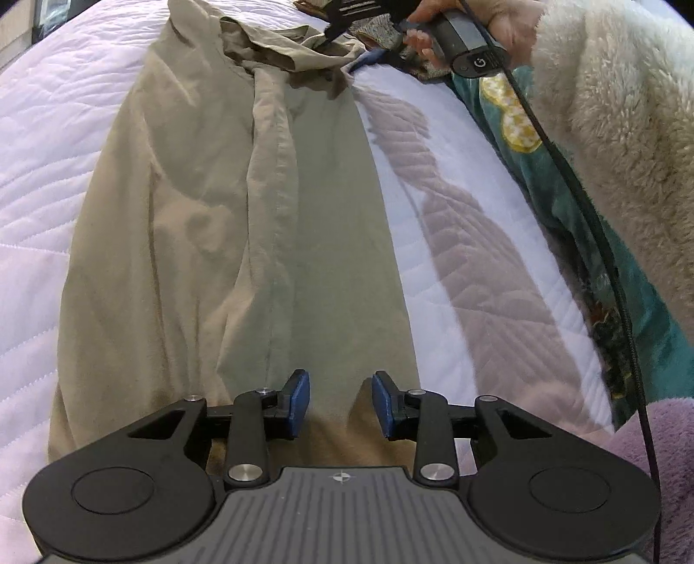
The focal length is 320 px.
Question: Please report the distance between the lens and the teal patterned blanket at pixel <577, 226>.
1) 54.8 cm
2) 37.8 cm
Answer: 2) 37.8 cm

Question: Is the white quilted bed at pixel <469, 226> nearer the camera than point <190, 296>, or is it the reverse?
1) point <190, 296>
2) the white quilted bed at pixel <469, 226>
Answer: 1) point <190, 296>

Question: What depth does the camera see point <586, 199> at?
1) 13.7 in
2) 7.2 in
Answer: 1) 13.7 in

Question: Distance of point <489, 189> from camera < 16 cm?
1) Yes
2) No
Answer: 2) No

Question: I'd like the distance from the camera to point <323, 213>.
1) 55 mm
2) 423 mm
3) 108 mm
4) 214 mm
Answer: 4) 214 mm

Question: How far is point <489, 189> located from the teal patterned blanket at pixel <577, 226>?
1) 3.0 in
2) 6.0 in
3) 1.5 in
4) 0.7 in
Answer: 2) 6.0 in

